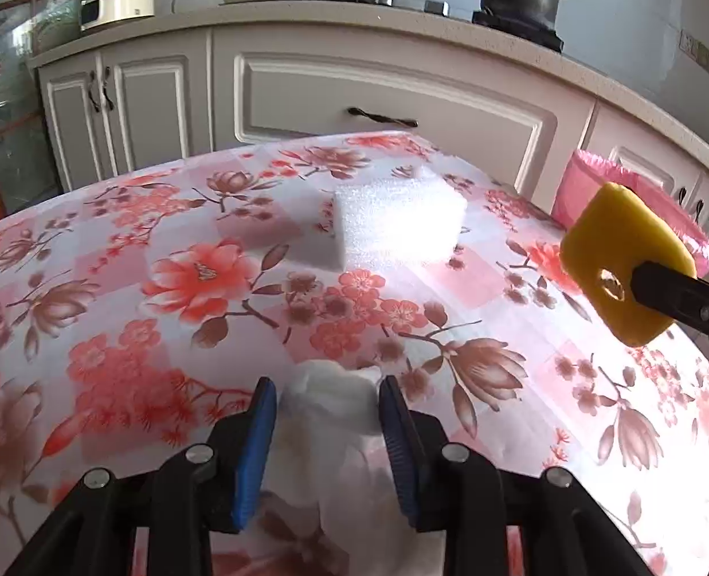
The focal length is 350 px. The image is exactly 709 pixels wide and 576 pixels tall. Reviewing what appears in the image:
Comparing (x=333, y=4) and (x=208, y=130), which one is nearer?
(x=333, y=4)

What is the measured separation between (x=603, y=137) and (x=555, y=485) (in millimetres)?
666

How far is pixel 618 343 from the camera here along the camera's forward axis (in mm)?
219

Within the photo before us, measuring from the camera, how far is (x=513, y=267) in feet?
0.872

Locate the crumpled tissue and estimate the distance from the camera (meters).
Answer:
(330,411), 0.125 meters

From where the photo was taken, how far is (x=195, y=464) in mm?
69

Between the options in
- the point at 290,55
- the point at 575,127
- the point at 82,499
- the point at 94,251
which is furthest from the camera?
the point at 290,55

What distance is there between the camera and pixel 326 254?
0.795ft

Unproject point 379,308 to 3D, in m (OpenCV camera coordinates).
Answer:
(0.015, 0.012, 0.209)

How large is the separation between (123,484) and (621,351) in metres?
0.303

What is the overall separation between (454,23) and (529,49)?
126 mm

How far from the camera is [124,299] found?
184 mm

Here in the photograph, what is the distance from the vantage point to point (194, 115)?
2.224ft

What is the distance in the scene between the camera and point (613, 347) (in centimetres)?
21.5

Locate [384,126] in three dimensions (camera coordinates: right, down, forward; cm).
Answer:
(5.9, -29.7, 60.6)

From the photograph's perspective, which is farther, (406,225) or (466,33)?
(466,33)

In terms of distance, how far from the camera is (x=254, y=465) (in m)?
0.080

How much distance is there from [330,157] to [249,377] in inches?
11.50
